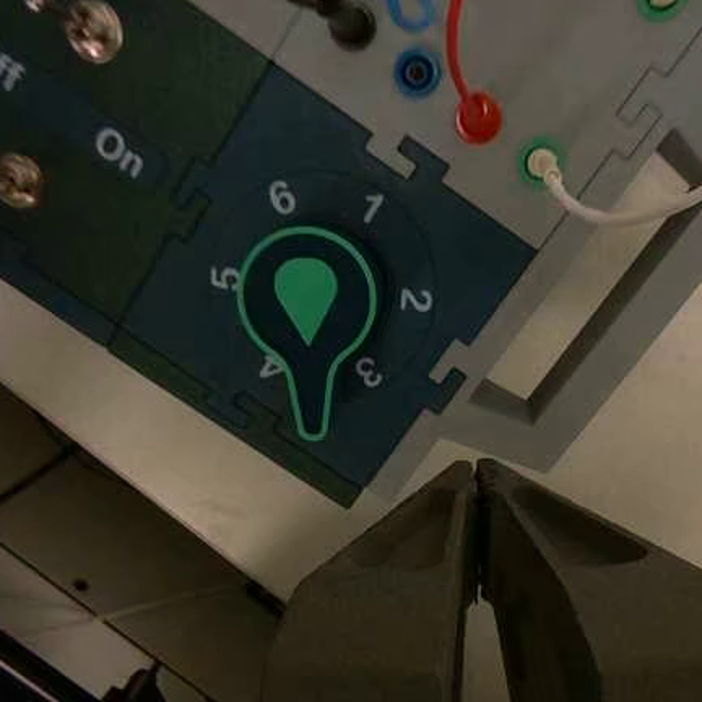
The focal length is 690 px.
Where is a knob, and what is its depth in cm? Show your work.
Pixel: (307, 299)
Edges: (265, 352), (378, 294)
Size in pixels = √((378 − 265)² + (352 − 294)²) = 127 px
Real size ≈ 3.8 cm
Depth = focal length × real size ÷ size in pixels = 690 × 3.8 ÷ 127 = 20.6 cm
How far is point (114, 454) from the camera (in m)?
0.337
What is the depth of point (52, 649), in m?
0.441
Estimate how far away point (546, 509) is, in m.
0.108
